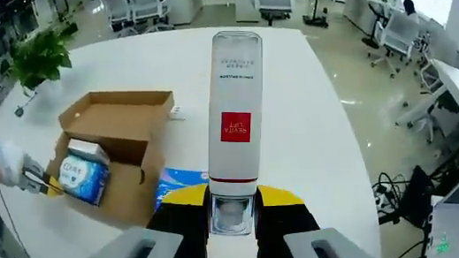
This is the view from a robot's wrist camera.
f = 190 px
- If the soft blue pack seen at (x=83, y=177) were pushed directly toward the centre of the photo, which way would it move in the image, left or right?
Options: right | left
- right
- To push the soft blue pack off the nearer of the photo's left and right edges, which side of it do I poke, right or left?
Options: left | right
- right
